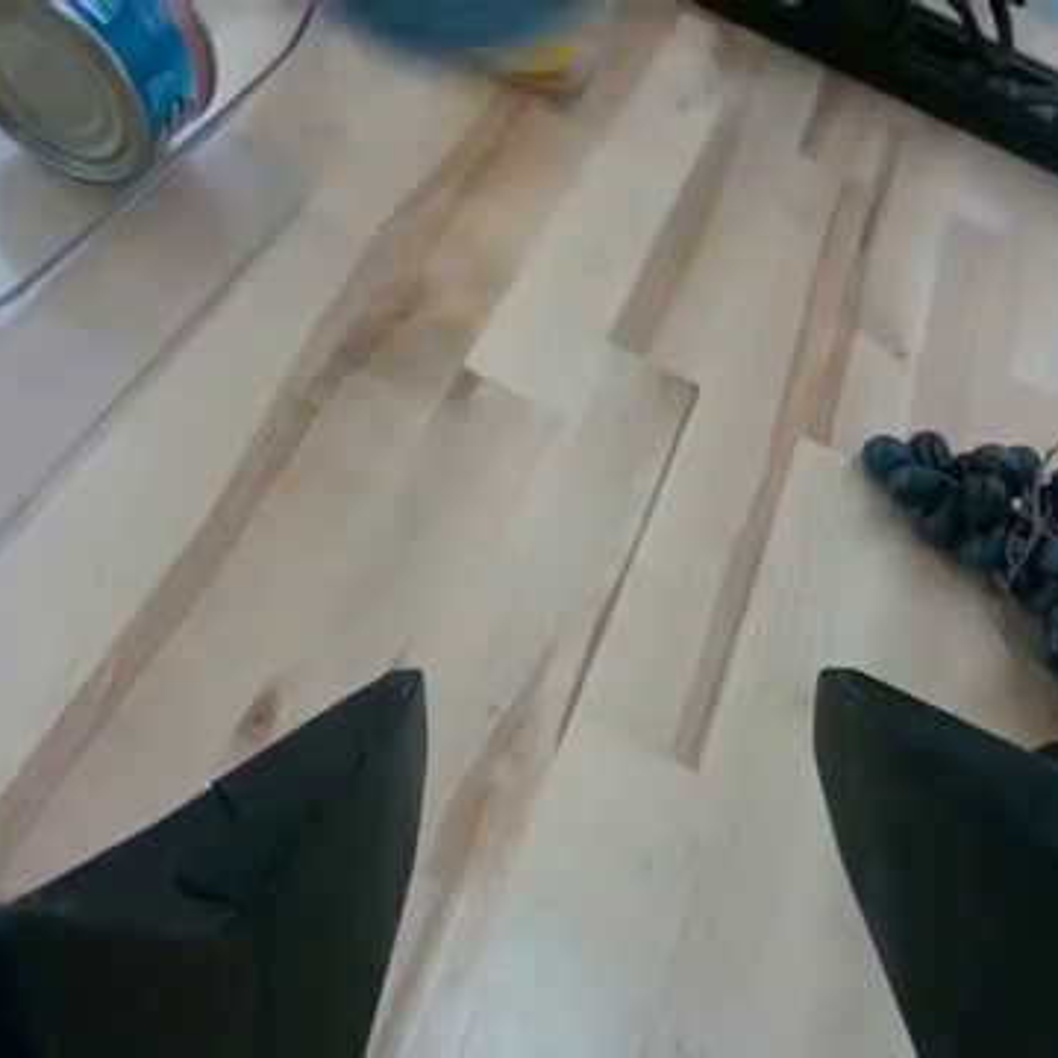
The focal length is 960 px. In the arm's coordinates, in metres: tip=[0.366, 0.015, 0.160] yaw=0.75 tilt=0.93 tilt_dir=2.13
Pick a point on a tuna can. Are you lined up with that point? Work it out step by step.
Tuna can: pixel (86, 72)
Going straight down, the gripper lands at: (425, 947)
Gap right in the picture ≈ -0.138 m
Gap up in the picture ≈ 0.255 m
Picture right, in the arm's axes = (cos(yaw), sin(yaw)) = (cos(0.75), sin(0.75)) = (0.732, 0.682)
Picture up, in the arm's axes = (-sin(yaw), cos(yaw)) = (-0.682, 0.732)
Move = gap right * picture right + gap up * picture up = -0.138 * (0.732, 0.682) + 0.255 * (-0.682, 0.732) = (-0.275, 0.093) m
Goal = tip + move = (0.366, 0.015) + (-0.275, 0.093) = (0.091, 0.108) m
Distance to move = sqrt((-0.275)^2 + 0.093^2) = 0.290 m
Lined up (within 0.02 m)? 0.290 >= 0.02, so no
